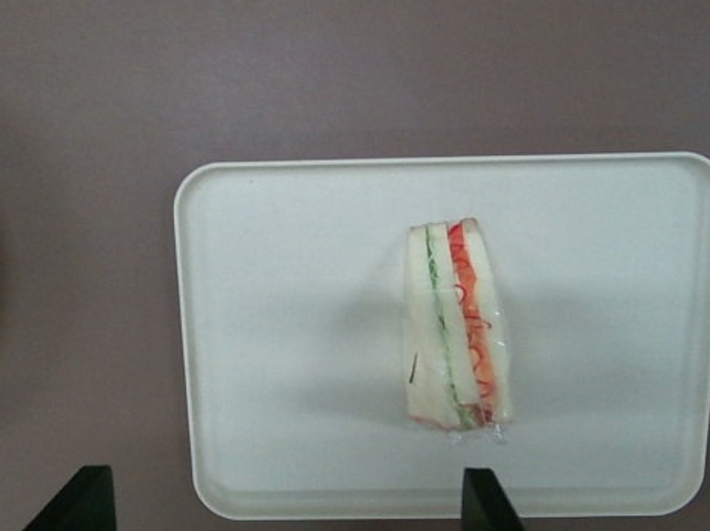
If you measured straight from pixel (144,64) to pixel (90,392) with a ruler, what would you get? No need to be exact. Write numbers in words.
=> Twenty-four centimetres.
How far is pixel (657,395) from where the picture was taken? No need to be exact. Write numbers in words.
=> Forty-four centimetres.
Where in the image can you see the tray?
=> (289,371)
